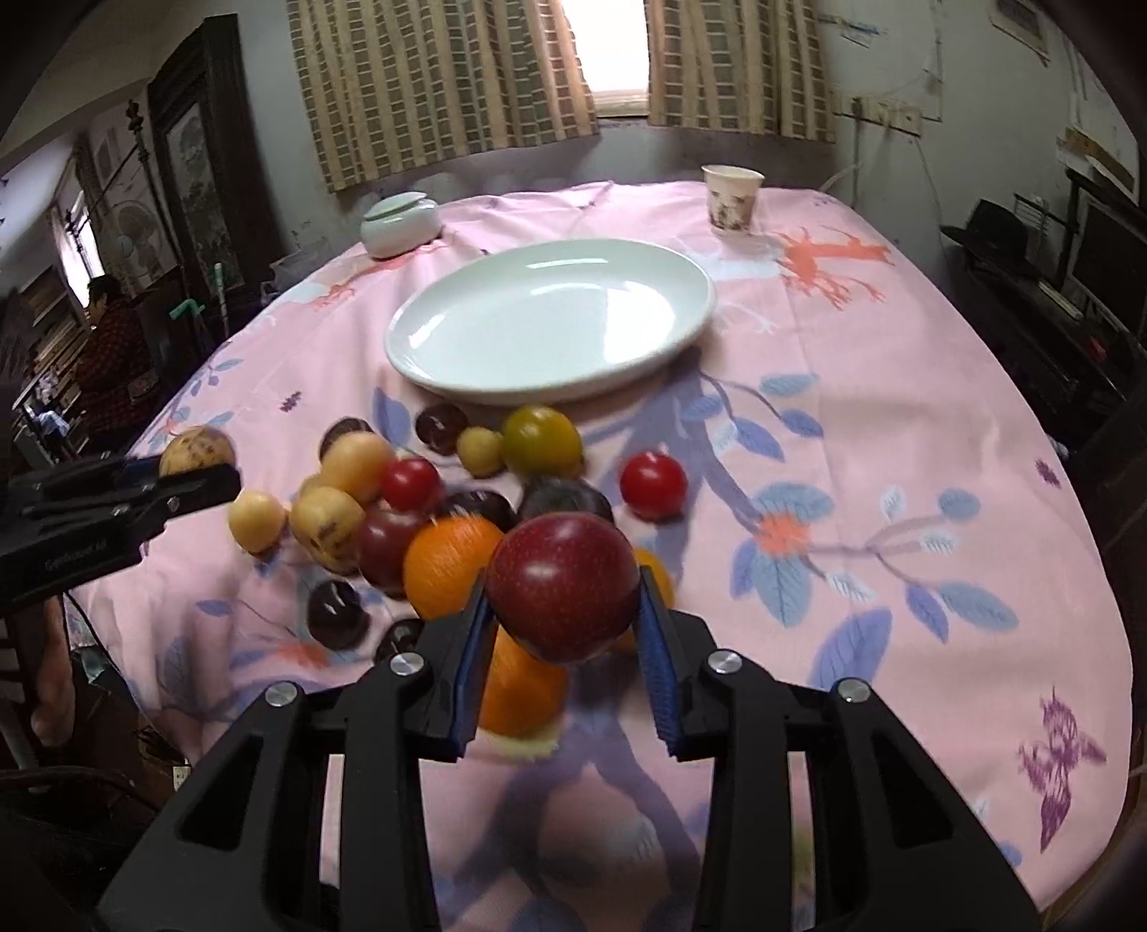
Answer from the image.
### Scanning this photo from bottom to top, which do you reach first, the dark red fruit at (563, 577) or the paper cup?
the dark red fruit

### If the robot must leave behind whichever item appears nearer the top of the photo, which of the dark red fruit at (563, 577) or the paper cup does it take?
the dark red fruit

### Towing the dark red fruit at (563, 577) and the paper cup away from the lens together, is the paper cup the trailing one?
no

